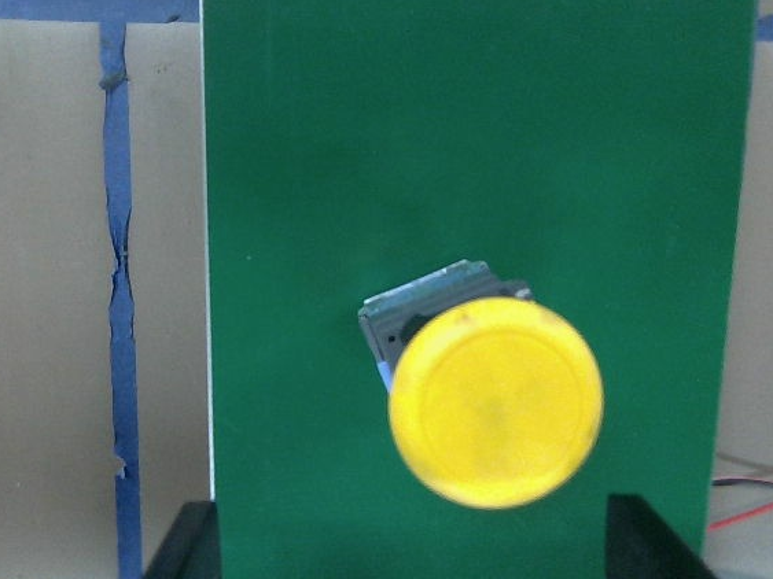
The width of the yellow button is 4.7 centimeters.
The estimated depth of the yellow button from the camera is 13.7 centimeters.
